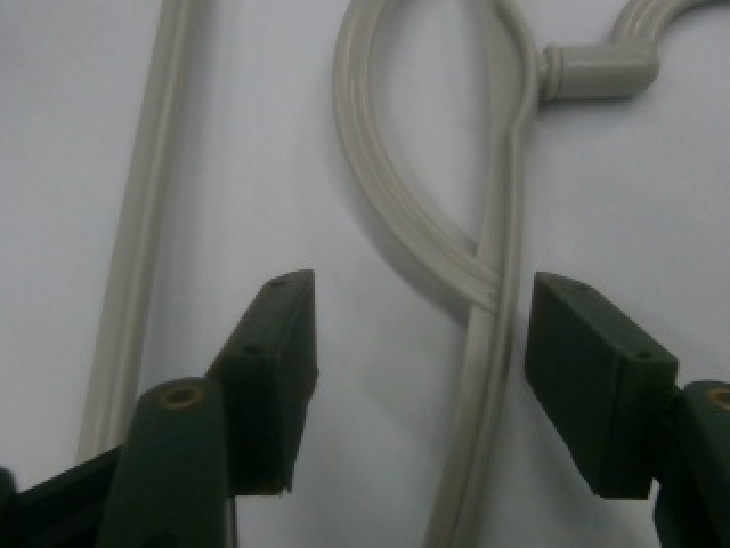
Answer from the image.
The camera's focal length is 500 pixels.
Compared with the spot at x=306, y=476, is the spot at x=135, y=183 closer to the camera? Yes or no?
no

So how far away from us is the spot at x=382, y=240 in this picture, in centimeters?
approximately 12.8 cm

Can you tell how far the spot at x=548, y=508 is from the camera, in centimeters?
approximately 10.5 cm

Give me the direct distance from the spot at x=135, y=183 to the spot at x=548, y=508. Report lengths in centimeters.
approximately 13.7 cm

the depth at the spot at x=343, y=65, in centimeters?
approximately 13.1 cm

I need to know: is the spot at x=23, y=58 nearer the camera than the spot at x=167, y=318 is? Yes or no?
no

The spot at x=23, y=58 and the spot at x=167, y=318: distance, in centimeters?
approximately 11.1 cm

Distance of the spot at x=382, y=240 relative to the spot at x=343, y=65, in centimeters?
approximately 4.8 cm

